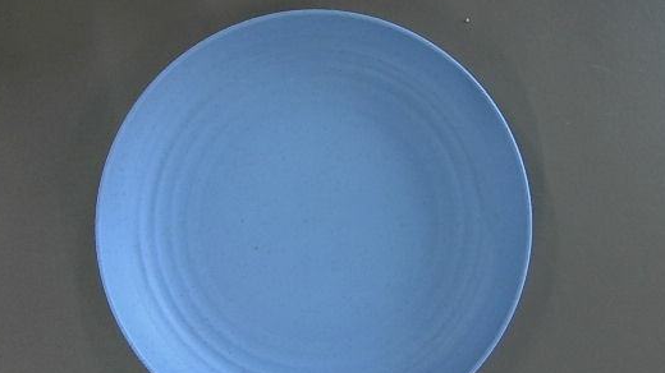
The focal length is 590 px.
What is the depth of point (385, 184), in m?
0.34
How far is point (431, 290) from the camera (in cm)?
33.5
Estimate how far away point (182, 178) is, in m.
0.32
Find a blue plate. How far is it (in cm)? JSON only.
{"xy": [315, 226], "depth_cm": 33.2}
